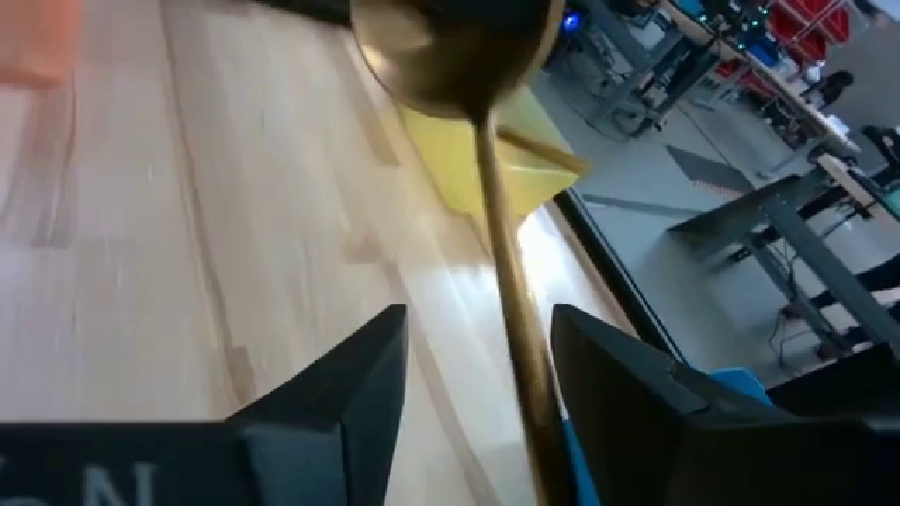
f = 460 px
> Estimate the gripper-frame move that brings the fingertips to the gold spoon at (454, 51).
left by 0.9 centimetres, up by 6.2 centimetres, forward by 2.5 centimetres
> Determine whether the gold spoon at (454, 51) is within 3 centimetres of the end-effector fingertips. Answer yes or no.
no
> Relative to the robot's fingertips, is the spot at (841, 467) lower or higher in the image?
lower
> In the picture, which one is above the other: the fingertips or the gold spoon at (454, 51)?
the gold spoon at (454, 51)
